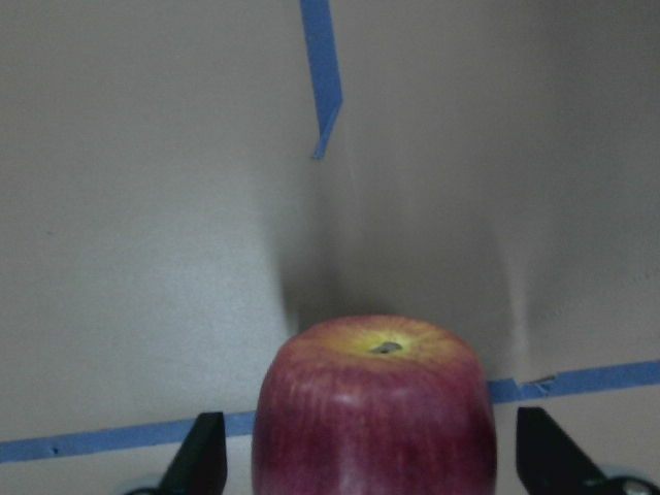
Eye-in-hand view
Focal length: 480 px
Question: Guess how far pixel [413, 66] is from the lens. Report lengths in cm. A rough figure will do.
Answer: 17 cm from the camera.

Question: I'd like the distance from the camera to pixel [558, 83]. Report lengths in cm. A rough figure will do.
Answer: Its depth is about 16 cm.

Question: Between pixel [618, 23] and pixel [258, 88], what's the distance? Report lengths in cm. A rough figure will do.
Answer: roughly 12 cm

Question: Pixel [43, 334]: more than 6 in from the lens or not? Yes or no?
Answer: Yes

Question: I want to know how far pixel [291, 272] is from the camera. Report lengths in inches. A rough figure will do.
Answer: Approximately 7 in.

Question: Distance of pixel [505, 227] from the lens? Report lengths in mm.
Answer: It's roughly 173 mm from the lens.

